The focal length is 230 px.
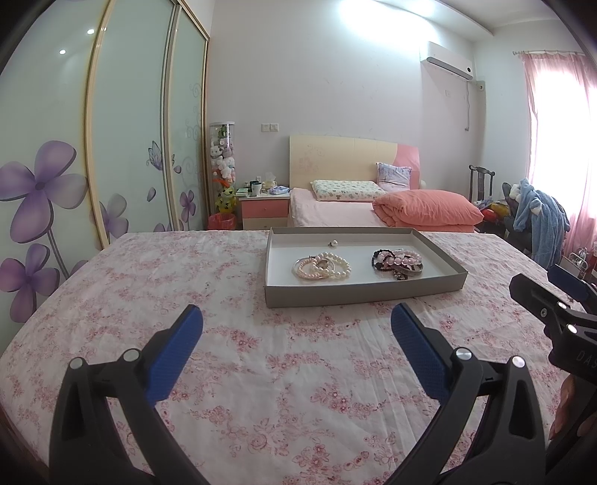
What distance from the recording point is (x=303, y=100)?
2.01m

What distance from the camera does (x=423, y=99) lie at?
79.95 inches

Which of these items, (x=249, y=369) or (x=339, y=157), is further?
(x=339, y=157)

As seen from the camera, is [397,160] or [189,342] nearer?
[189,342]

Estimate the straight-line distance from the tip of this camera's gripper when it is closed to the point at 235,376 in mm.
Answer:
127

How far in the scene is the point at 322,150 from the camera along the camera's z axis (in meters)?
2.17

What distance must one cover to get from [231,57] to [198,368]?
8.653 feet

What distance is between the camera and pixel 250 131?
2099mm

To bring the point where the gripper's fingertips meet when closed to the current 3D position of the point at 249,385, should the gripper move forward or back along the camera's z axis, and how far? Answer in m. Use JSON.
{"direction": "forward", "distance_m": 0.052}

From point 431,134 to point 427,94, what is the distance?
510 millimetres

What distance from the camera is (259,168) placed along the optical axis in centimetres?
225.8

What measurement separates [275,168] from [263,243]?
196.7 cm

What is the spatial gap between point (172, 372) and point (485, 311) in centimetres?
39.2

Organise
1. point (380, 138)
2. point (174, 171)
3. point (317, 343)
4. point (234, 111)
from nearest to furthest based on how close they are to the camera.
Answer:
point (317, 343) < point (174, 171) < point (234, 111) < point (380, 138)

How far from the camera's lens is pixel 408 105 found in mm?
2065

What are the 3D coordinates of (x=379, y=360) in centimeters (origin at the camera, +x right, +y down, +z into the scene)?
(8.6, 12.4, 20.9)

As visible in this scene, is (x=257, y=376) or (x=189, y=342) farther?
(x=257, y=376)

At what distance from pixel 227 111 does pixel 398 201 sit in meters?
1.85

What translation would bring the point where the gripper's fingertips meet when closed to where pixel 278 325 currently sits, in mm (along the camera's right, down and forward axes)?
(-22, 63, 130)

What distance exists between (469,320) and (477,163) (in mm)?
3374

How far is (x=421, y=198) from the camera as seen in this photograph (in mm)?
1289

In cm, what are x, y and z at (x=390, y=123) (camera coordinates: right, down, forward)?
(103.5, -133.6, 215.2)

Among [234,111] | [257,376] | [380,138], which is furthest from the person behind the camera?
[380,138]

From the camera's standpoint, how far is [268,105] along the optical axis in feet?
6.58

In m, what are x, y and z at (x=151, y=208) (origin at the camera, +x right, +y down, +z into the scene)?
(-0.921, -0.218, 1.223)

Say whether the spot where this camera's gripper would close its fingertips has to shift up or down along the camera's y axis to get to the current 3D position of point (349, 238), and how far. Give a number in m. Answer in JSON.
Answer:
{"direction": "up", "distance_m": 0.045}

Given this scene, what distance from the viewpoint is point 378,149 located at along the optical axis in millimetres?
2203
